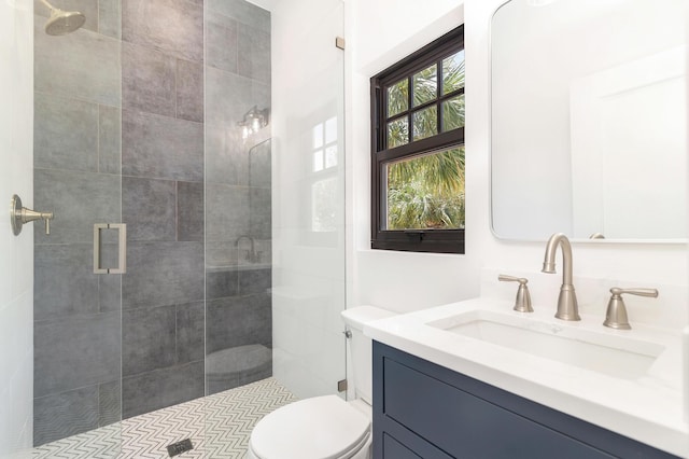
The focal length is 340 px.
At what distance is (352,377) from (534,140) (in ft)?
4.52

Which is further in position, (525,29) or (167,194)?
(167,194)

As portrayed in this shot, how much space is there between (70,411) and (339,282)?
1270 mm

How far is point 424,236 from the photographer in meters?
1.56

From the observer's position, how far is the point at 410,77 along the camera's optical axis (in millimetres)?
1684

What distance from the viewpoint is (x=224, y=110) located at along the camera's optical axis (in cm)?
158

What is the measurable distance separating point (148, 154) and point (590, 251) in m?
2.24

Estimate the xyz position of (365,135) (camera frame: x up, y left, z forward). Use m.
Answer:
(0.52, -0.11, 1.84)

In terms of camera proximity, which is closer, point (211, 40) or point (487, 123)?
point (487, 123)

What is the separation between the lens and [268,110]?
5.62 ft

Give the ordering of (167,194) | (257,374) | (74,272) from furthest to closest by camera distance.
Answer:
1. (167,194)
2. (257,374)
3. (74,272)

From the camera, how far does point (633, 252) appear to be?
2.83 ft

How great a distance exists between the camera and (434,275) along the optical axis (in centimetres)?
138

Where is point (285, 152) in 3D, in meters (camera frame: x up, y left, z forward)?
(0.40, 0.31, 1.76)

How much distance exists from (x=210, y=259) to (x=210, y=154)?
49cm

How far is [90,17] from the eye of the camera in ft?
4.85

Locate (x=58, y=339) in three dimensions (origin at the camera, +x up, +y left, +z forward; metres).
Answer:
(-0.45, 1.16, 1.36)

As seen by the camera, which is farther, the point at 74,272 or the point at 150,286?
the point at 150,286

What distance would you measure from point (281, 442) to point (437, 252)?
3.09 ft

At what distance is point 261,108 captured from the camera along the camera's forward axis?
1.69 metres

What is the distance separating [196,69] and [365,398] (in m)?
2.22

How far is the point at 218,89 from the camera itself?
5.15 feet

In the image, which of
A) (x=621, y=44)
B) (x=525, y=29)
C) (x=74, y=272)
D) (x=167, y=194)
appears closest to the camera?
(x=621, y=44)
